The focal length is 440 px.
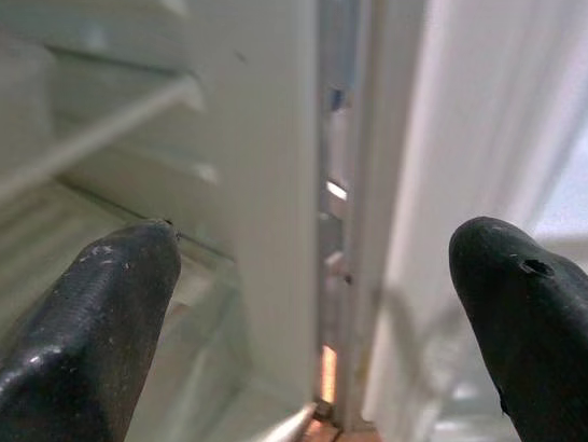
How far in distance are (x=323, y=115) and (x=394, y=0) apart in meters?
0.08

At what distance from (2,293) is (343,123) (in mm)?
304

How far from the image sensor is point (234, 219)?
360 millimetres

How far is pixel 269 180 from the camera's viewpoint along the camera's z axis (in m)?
0.31

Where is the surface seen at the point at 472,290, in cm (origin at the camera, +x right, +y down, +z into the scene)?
(3.8, 1.5, 9.3)

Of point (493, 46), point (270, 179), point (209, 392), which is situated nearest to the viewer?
point (493, 46)

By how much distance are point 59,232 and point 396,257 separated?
0.992 ft

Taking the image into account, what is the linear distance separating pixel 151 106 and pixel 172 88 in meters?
0.03

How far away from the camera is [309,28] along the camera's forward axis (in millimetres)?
225

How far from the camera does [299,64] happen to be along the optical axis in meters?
0.24

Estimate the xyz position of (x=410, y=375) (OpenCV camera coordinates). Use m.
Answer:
(0.094, 0.124, 0.347)

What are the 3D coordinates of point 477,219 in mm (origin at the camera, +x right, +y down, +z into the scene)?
(43, 0, 100)

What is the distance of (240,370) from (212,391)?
5.1 cm

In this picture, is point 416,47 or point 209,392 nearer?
point 416,47

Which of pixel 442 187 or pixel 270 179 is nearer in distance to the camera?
pixel 442 187

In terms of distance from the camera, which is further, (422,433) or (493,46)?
(422,433)

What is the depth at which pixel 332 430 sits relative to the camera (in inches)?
21.44

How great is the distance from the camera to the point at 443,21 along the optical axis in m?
0.19

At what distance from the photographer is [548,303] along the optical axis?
6.8cm

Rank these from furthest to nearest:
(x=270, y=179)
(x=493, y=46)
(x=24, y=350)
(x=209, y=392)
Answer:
(x=209, y=392), (x=270, y=179), (x=493, y=46), (x=24, y=350)

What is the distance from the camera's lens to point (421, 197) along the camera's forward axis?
0.852 feet

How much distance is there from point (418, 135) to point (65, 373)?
21.6 centimetres

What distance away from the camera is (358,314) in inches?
14.56
